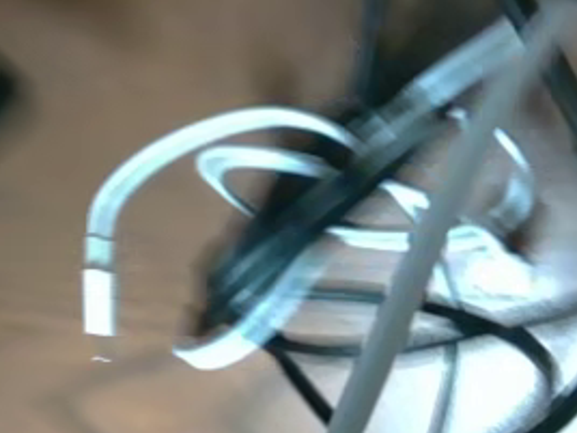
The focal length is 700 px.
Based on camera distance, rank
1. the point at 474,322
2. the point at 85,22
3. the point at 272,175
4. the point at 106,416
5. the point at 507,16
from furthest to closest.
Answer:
the point at 106,416 → the point at 85,22 → the point at 272,175 → the point at 474,322 → the point at 507,16

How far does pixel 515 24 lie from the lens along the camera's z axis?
7.70 inches

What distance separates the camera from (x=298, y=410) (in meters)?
0.26

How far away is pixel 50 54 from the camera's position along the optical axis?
0.893 ft

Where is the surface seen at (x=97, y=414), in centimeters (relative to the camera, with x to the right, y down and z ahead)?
(-8.8, 9.1, 31.2)

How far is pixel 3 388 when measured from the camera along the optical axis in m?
0.34

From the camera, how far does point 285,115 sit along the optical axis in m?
0.23

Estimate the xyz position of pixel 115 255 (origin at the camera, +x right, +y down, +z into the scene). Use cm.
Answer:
(-7.1, 1.6, 28.3)

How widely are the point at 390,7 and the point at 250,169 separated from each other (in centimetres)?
7.1

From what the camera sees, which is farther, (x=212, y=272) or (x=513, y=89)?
(x=212, y=272)

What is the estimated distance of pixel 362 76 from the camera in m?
0.22

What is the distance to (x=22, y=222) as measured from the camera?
0.994 feet

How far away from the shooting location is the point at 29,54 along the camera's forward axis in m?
0.28

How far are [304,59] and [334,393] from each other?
11.7 cm

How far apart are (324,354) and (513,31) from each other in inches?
4.84

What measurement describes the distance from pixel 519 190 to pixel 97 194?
16.1 centimetres

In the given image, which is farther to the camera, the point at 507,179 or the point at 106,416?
the point at 106,416

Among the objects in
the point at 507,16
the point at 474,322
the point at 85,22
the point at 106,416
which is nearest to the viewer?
the point at 507,16

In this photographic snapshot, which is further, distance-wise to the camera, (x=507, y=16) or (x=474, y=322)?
(x=474, y=322)

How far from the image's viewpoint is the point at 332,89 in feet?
0.73

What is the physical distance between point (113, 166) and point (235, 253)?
0.213 feet

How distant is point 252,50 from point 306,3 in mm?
24

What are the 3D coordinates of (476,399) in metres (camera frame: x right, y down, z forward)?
(0.061, 0.060, 0.226)
